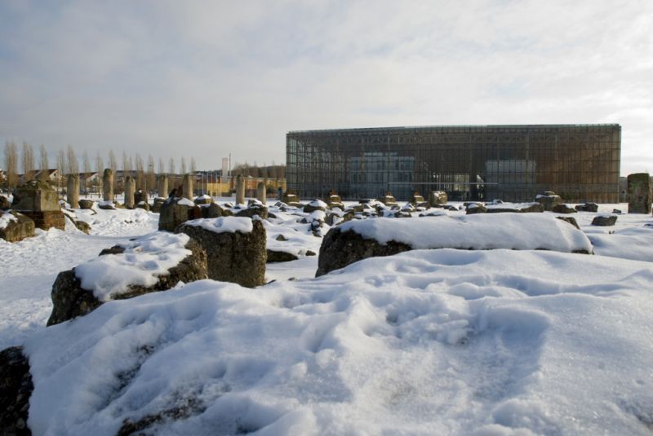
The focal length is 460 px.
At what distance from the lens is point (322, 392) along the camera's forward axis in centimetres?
174

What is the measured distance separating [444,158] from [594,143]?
1718cm

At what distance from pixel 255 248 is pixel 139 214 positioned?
15103 millimetres

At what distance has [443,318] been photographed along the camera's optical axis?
236cm

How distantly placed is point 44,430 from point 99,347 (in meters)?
0.43

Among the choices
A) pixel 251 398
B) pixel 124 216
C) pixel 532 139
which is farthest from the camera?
pixel 532 139

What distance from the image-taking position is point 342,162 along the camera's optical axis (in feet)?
191

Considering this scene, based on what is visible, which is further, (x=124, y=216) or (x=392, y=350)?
(x=124, y=216)

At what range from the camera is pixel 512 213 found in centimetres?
573

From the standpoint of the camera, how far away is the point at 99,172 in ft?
227

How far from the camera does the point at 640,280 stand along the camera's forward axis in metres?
2.85

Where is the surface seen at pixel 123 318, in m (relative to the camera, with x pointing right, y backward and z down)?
(-1.09, -2.49, 0.54)

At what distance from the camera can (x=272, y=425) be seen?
157 cm

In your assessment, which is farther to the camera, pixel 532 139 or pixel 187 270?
pixel 532 139

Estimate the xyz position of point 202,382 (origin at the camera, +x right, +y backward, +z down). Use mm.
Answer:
(-512, -1907, 679)

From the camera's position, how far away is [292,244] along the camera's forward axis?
10.4 m

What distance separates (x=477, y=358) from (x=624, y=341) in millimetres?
595

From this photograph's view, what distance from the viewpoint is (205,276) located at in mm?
4270

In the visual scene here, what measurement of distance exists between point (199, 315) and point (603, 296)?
2.19 metres

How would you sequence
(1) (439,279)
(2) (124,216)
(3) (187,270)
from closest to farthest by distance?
1. (1) (439,279)
2. (3) (187,270)
3. (2) (124,216)

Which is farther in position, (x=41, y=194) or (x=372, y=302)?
(x=41, y=194)

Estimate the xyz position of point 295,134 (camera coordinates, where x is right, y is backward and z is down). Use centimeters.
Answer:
(-404, -5962, -1071)

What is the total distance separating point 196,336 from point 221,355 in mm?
256
